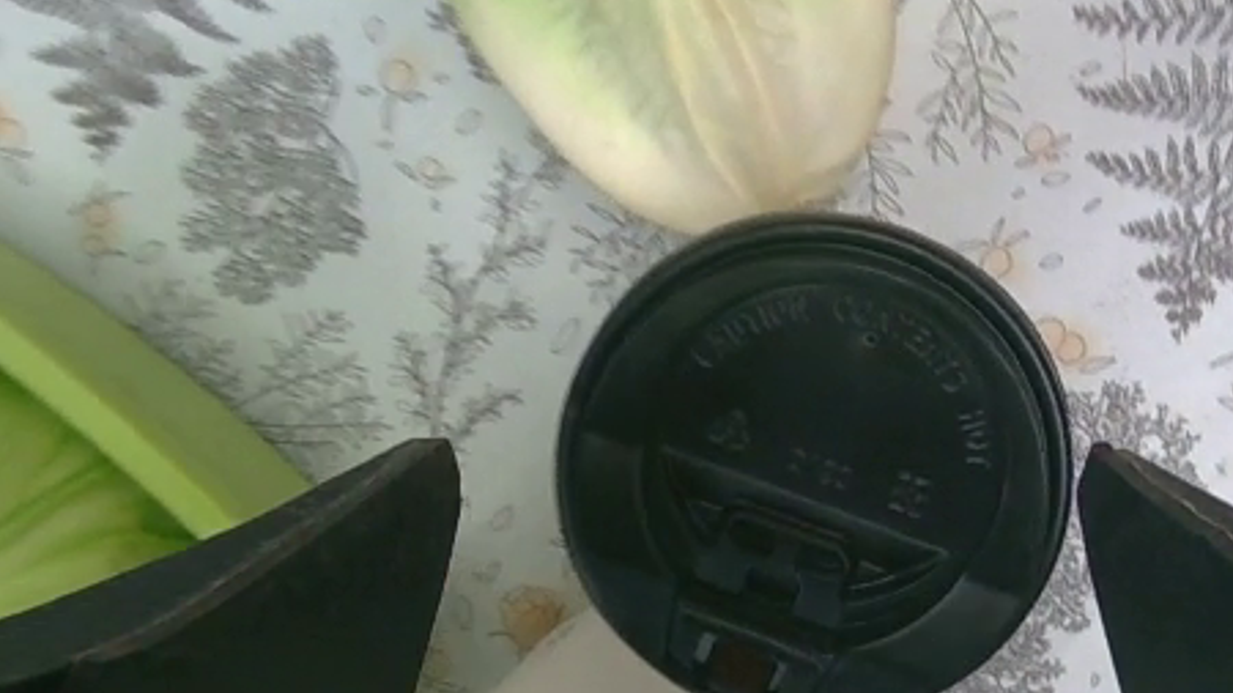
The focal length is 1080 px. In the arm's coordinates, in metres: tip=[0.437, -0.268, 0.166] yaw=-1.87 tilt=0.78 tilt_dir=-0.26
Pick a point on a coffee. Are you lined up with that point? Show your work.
Coffee: at (817, 414)
Spot straight below the gripper: (777, 435)
Offset right in the picture ≈ 0.006 m
Offset up in the picture ≈ 0.003 m
Picture right, in the arm's axes = (cos(yaw), sin(yaw)) = (cos(-1.87), sin(-1.87)) = (-0.295, -0.956)
Picture up, in the arm's axes = (-sin(yaw), cos(yaw)) = (0.956, -0.295)
Move = offset right × picture right + offset up × picture up = 0.006 × (-0.295, -0.956) + 0.003 × (0.956, -0.295) = (0.001, -0.007) m
New position = tip + move = (0.437, -0.268) + (0.001, -0.007) = (0.438, -0.275) m
Length of the move = √(0.001² + (-0.007)²) = 0.007 m
Lined up (within 0.02 m)? 0.007 < 0.02, so yes
